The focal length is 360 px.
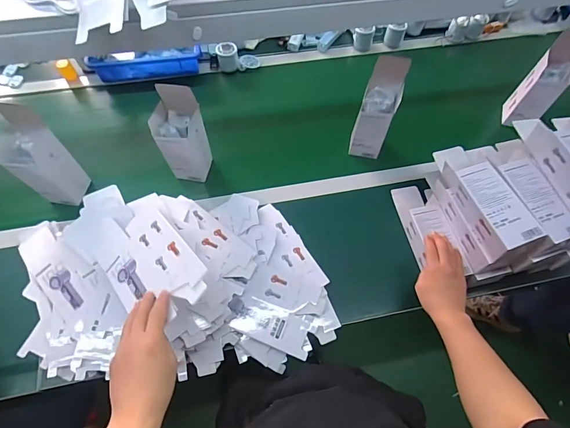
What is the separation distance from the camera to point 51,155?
713mm

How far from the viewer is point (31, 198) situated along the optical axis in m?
1.058

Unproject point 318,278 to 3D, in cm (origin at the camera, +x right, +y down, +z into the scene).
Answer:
(6.9, 13.2, 74.2)

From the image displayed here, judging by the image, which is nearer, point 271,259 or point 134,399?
point 134,399

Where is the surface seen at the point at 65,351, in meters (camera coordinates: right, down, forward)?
(-0.389, 0.244, 0.660)

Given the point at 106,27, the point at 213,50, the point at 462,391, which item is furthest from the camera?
the point at 213,50

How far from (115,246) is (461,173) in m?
0.622

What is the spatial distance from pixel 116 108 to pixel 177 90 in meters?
0.444

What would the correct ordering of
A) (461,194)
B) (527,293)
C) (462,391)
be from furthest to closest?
1. (527,293)
2. (461,194)
3. (462,391)

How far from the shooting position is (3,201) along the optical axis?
1.023m

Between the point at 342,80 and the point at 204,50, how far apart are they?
1.484 ft

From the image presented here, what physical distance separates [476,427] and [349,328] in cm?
83.9

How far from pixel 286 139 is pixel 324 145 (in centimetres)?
14.7

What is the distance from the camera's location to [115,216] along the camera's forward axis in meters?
0.683

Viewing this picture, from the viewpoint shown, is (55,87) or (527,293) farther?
(527,293)

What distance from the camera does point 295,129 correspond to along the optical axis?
1355 millimetres

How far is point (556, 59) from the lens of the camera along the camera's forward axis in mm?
776

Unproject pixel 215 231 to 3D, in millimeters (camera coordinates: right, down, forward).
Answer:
(-142, 36, 748)

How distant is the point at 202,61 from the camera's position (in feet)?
3.167

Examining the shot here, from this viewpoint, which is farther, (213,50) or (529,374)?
(529,374)

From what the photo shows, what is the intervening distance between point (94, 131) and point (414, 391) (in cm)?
125.8

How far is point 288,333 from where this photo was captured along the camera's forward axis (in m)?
0.689

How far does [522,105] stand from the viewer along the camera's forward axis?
33.83 inches
